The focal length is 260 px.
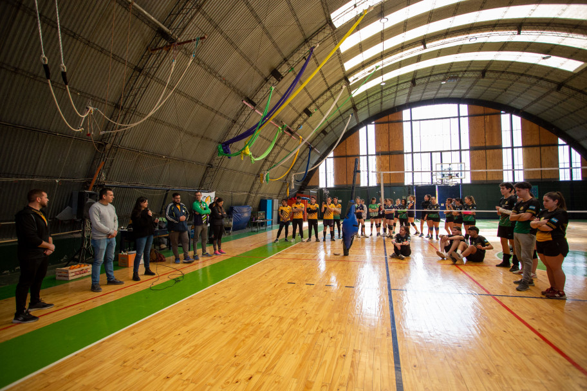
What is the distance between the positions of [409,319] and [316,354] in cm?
134

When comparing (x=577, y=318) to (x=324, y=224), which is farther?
(x=324, y=224)

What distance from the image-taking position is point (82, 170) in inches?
313

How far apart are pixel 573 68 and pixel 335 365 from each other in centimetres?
2067

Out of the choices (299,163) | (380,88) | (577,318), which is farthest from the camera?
(299,163)

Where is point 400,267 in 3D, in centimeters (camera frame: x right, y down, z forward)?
(228, 154, 562)

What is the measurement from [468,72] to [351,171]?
399 inches

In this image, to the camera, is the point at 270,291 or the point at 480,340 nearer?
the point at 480,340

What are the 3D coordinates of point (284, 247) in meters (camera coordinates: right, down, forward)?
(-0.28, 1.66, 8.48)

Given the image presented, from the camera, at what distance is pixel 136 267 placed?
4934 mm

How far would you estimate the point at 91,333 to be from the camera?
9.48ft

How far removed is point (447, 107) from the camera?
20.7m

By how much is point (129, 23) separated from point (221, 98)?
4.20m

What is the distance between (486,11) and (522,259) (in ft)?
42.7

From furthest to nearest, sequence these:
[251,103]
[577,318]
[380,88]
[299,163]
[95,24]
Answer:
[299,163] > [380,88] > [251,103] > [95,24] > [577,318]

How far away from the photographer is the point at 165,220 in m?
9.01

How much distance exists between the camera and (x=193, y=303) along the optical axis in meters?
3.74

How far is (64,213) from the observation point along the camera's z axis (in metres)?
6.98

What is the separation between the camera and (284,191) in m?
21.0

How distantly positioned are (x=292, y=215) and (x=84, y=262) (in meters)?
6.14

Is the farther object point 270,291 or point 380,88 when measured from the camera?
point 380,88

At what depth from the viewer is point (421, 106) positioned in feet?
69.2

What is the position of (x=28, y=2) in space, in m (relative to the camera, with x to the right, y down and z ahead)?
(-5.32, -3.87, 5.31)
